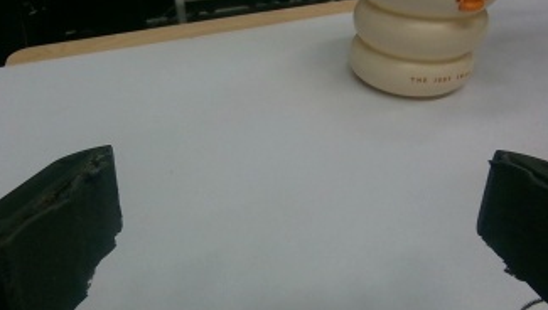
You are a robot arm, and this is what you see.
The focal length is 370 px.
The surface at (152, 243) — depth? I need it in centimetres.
18.8 centimetres
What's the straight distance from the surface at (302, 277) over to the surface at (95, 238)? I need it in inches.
4.7 inches
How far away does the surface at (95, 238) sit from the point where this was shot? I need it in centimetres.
7.4 centimetres
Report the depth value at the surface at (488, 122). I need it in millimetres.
275 millimetres
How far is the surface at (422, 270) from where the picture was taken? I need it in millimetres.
179 millimetres
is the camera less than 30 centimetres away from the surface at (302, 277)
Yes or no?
Yes
